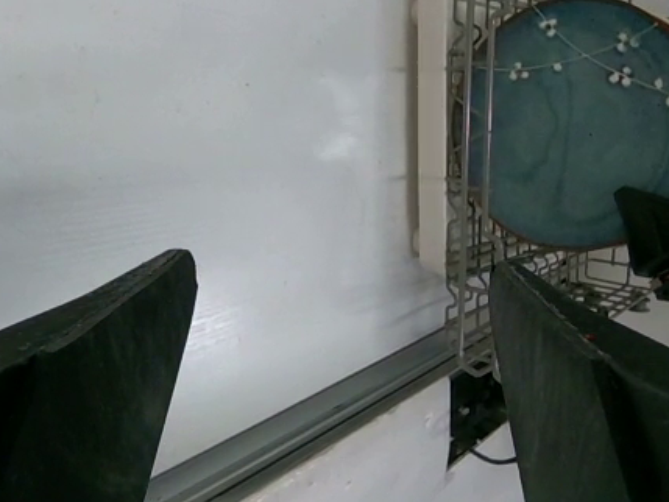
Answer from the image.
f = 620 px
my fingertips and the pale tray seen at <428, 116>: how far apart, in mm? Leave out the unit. 446
